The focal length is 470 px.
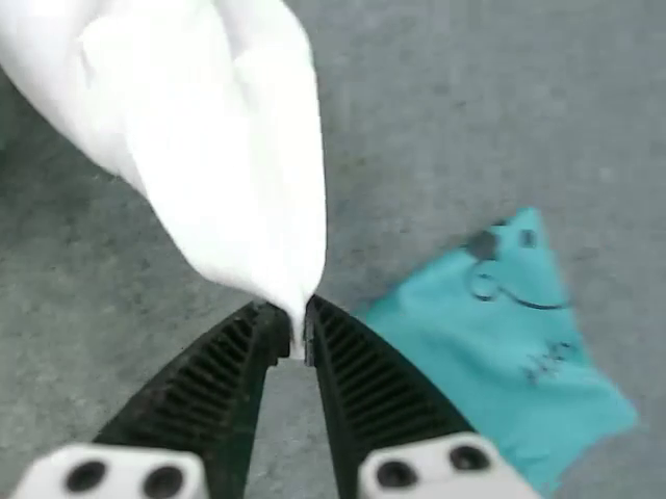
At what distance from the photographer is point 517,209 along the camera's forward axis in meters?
0.300

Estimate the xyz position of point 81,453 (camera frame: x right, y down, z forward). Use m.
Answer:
(-0.039, 0.033, 0.075)

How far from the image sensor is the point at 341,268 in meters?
0.264

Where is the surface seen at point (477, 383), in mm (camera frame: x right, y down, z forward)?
(86, 81, 273)

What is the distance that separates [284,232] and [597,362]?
0.301 meters

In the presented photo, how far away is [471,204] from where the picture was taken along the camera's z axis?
0.289 m

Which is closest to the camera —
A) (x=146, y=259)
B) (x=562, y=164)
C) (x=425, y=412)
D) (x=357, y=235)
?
(x=425, y=412)

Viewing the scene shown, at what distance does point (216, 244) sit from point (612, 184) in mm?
305

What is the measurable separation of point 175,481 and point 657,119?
38.9 centimetres

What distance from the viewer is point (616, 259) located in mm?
333

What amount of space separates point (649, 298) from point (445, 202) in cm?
19.0

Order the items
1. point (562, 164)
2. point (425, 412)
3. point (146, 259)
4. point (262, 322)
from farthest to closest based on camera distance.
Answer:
point (562, 164) > point (146, 259) > point (262, 322) > point (425, 412)

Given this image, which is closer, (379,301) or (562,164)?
(379,301)

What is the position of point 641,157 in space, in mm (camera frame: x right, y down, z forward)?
(221, -60, 333)

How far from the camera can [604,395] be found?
0.288 metres

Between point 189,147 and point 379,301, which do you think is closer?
point 189,147

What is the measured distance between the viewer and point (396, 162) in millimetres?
270

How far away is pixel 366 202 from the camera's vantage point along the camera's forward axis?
266mm

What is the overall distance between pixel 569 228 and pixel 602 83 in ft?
0.323

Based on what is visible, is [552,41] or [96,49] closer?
[96,49]

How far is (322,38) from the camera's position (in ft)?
0.816

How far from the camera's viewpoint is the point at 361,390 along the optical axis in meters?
0.095

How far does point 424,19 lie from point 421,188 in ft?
0.311
